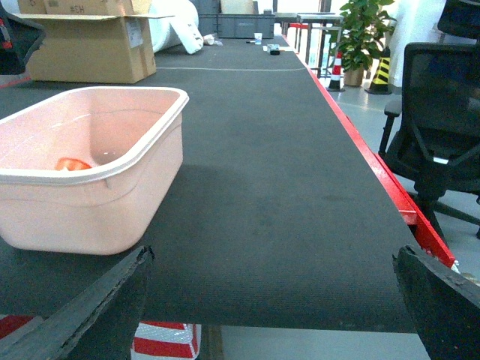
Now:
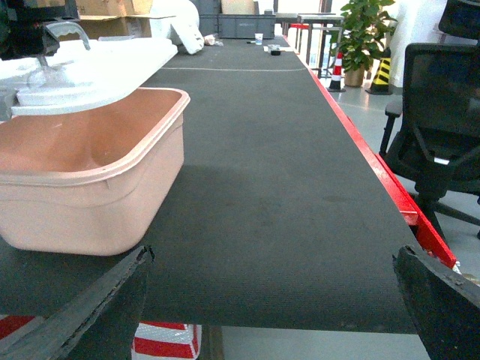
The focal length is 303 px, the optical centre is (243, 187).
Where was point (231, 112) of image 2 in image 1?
[230, 112]
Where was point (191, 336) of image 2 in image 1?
[191, 336]
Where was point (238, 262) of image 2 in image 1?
[237, 261]
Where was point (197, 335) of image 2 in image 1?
[197, 335]
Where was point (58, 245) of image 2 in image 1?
[57, 245]
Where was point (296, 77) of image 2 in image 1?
[295, 77]
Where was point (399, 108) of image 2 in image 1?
[398, 107]
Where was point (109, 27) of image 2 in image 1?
[107, 26]
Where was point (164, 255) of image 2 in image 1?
[163, 254]
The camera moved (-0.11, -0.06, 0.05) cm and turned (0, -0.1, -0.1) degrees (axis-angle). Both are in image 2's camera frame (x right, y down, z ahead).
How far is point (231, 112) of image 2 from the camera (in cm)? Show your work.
Same point in image 1: (230, 112)
Lens distortion: small
Without the rotation = (230, 112) rotated by (0, 0.1, 0.1) degrees = (231, 112)
Parallax in x = 231 − 231 = 0 px, too small to triangulate
Depth by eye ≈ 92.7 cm
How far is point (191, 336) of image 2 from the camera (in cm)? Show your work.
Same point in image 1: (191, 336)
Lens distortion: small
Without the rotation = (191, 336) rotated by (0, 0.1, 0.1) degrees = (191, 336)
Parallax in x = 191 − 191 = 0 px, too small to triangulate
Depth by eye ≈ 93.2 cm
